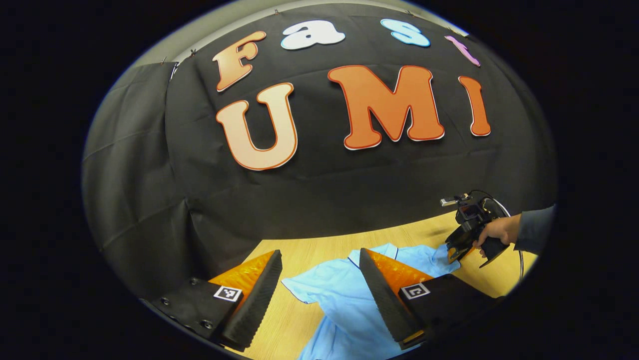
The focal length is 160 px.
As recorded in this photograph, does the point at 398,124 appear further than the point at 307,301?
Yes

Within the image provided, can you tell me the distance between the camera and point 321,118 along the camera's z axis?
47.4 cm

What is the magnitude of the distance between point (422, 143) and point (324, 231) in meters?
0.552

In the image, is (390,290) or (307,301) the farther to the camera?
(307,301)

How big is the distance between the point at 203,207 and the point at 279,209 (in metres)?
0.401

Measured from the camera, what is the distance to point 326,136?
0.495 metres

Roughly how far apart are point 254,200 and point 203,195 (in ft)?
0.901

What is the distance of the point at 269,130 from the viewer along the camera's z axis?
51.2 cm

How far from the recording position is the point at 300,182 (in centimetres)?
58.6

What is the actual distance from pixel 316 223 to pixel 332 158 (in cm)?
31.8

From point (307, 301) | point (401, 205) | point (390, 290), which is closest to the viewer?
point (390, 290)

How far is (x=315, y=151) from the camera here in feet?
1.709

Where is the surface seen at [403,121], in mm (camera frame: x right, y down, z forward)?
(267, -224, 419)

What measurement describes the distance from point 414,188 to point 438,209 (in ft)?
0.631

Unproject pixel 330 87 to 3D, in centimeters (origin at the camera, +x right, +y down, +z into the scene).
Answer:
(3.9, -34.9, 42.6)

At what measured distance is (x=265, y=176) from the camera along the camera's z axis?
0.593 m

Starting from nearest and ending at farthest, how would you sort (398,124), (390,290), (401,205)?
(390,290)
(398,124)
(401,205)

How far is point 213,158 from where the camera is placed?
0.591 m

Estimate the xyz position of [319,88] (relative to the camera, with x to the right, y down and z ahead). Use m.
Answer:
(0.004, -0.350, 0.432)

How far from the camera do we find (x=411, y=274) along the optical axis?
0.085 m

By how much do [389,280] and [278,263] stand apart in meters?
0.103

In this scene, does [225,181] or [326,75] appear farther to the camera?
[225,181]

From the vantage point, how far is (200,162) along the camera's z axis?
583 millimetres
